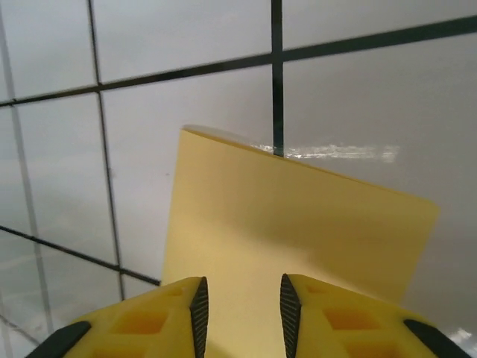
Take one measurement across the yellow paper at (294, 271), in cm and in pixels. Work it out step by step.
Physical size ≈ 9.8 cm
Edge pixels: (167, 234), (397, 302)
Apparent size = √((397 - 167)² + (302 - 234)²) = 240 px
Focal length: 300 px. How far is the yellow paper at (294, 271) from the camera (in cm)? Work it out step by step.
Distance from the camera = focal length × physical size / apparent size = 300 × 9.8 / 240 = 12.2 cm
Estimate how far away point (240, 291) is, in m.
0.123
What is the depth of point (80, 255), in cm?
18.9
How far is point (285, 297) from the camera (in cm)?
8.4
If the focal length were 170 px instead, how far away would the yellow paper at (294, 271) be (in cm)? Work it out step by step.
Distance from the camera = focal length × physical size / apparent size = 170 × 9.8 / 240 = 6.9 cm
